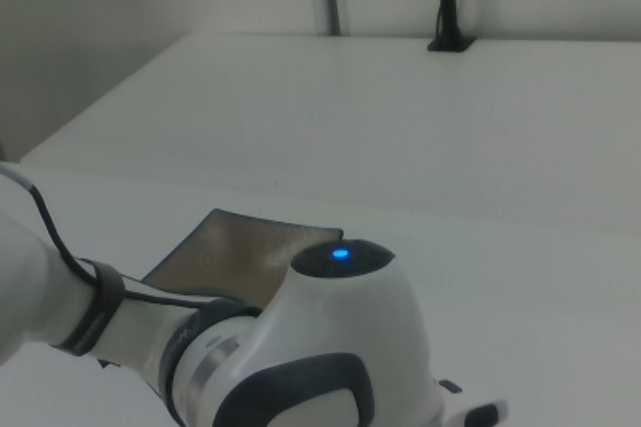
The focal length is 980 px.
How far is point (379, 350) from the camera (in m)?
0.638
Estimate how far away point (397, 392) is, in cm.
65.6
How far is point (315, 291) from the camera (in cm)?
62.6
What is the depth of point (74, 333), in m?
0.659
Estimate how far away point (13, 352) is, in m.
0.547
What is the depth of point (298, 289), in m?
0.634
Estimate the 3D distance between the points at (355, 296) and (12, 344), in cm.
21.9
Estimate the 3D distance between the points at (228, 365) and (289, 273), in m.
0.074
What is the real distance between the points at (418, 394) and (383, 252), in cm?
10.3
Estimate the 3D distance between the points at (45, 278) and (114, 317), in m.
0.126
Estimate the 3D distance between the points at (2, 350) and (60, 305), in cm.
11.4
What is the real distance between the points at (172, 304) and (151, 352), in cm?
3.7
